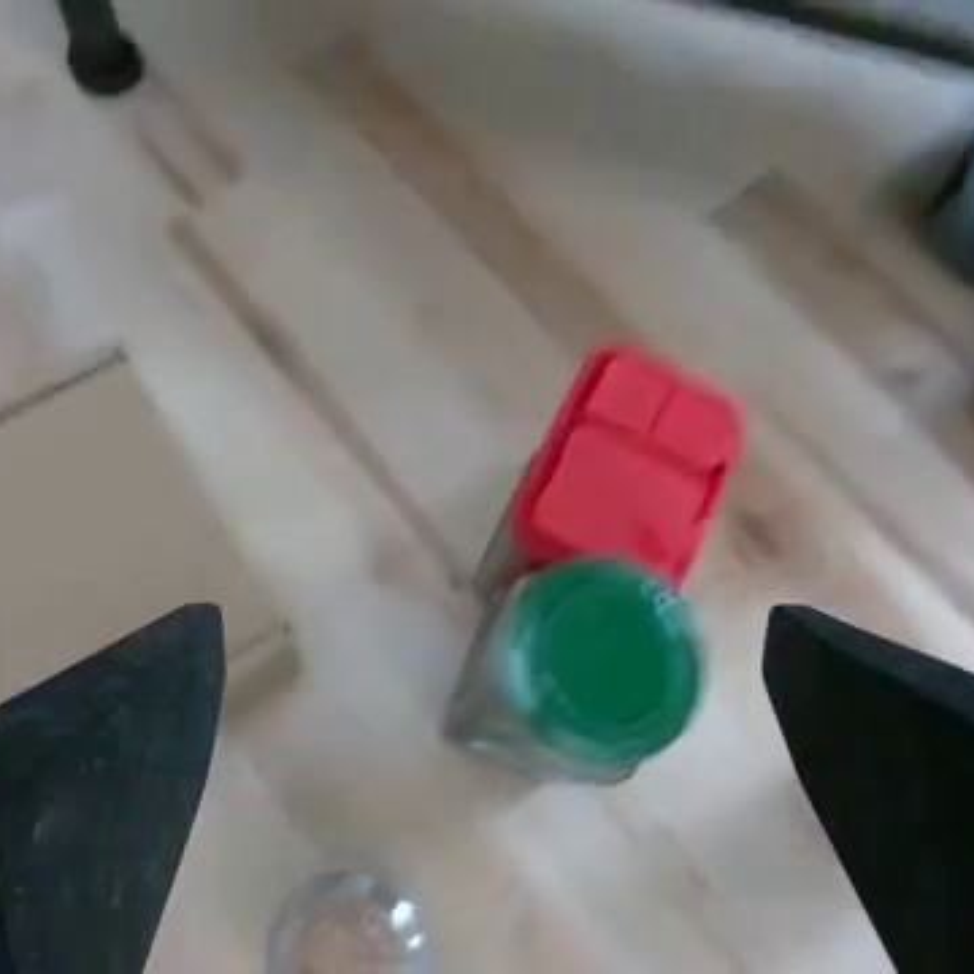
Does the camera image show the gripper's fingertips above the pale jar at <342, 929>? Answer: yes
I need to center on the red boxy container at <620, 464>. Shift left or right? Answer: right
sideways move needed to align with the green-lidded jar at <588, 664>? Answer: 1.0 inches to the right
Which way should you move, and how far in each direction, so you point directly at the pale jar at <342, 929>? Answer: 1.2 inches to the left, 4.7 inches down
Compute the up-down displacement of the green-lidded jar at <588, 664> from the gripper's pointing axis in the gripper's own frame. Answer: 1.7 inches down
